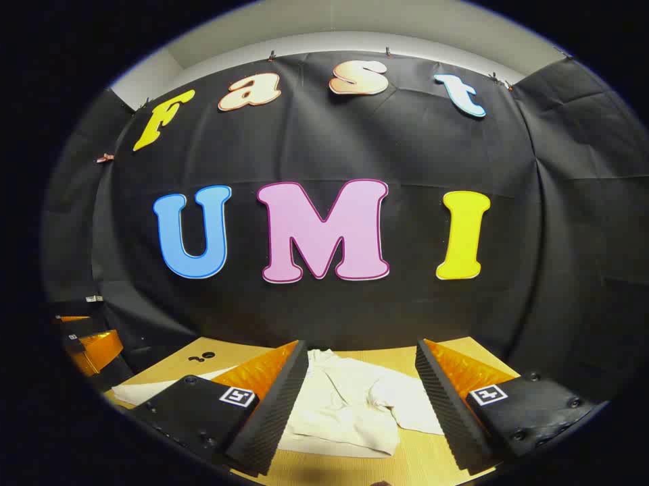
| proximity winner the garment at [345, 405] vs point [523, 252] | the garment at [345, 405] |
| point [427, 313] observed depth | 61 centimeters |
| range to point [282, 256] | 58 centimeters |
| depth of point [245, 162] | 57 centimeters |
| proximity winner point [359, 387] vs point [504, 351] | point [359, 387] |
| point [424, 326] depth from viewpoint | 62 centimeters |
